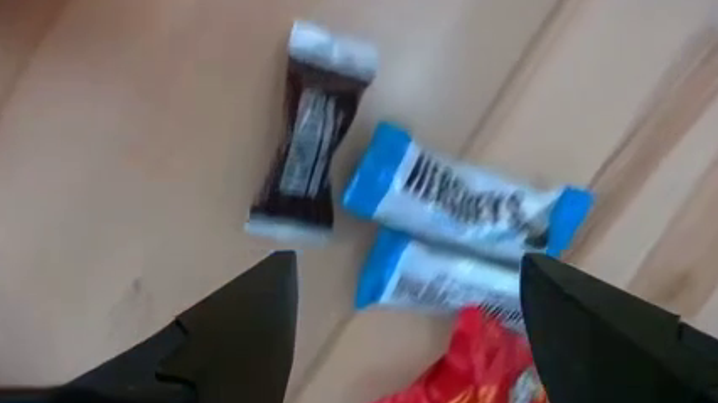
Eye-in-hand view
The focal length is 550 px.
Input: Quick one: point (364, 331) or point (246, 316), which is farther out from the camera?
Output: point (364, 331)
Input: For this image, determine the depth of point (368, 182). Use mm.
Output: 189 millimetres
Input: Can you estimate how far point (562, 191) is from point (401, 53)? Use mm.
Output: 79 millimetres
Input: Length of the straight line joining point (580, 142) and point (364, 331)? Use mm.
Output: 115 millimetres
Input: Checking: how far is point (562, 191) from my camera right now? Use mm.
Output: 205 millimetres
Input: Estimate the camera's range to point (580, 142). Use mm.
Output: 219 millimetres
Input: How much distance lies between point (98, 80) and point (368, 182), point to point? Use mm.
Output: 97 millimetres
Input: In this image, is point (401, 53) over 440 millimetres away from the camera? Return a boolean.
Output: false
